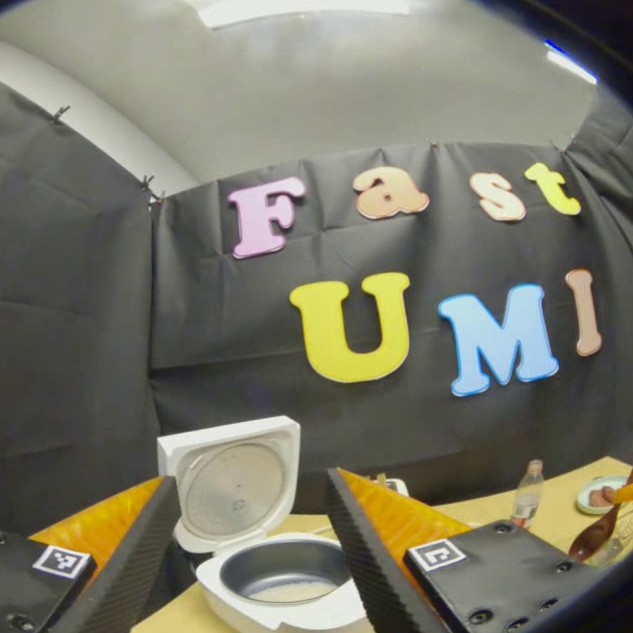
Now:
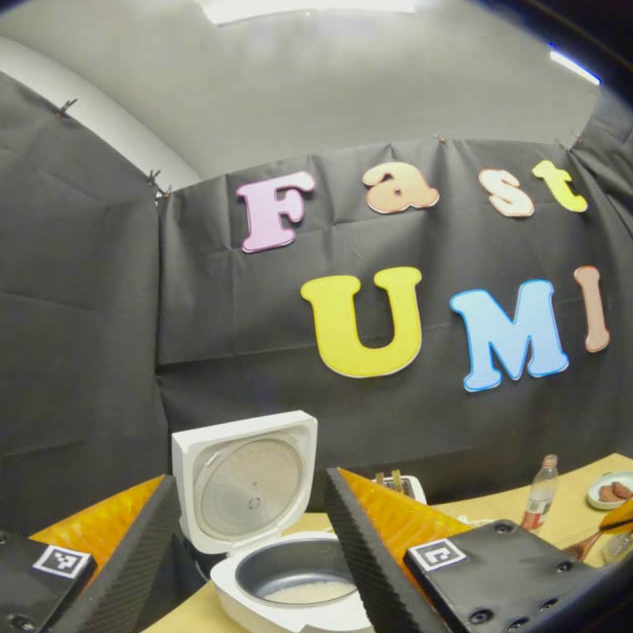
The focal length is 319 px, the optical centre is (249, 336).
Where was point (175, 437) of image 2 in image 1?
[160, 441]
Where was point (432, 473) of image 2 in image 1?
[420, 476]
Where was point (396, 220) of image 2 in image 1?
[385, 226]
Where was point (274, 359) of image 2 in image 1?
[266, 363]
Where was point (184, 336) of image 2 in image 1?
[177, 341]
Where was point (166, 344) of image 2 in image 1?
[159, 348]
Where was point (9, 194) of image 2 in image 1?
[4, 203]
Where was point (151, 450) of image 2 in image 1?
[145, 452]
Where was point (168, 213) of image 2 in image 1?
[161, 219]
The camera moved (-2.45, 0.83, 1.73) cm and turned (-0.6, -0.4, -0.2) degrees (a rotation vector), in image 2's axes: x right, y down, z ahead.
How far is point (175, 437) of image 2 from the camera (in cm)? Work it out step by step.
Same point in image 1: (160, 441)
Lens distortion: too large to triangulate
Depth ≈ 41.2 cm
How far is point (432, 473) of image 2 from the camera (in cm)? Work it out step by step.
Same point in image 1: (420, 476)
Lens distortion: too large to triangulate
Depth ≈ 72.5 cm
